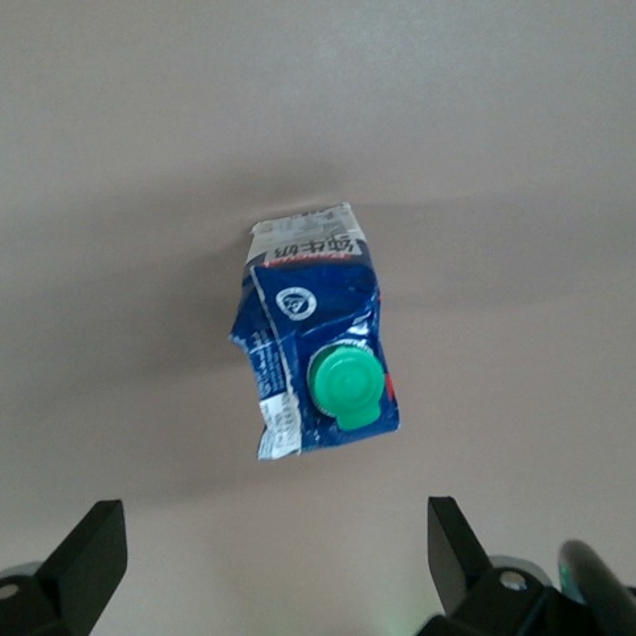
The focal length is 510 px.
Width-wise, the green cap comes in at 3 cm.
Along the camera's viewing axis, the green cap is 22 cm out.
